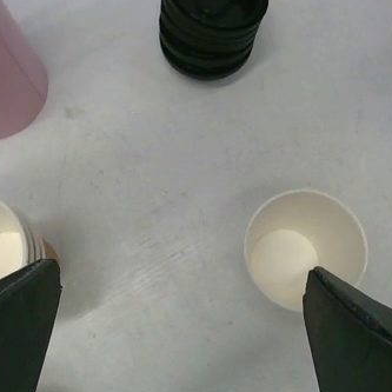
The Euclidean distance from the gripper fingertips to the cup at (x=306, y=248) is 11.2 inches.
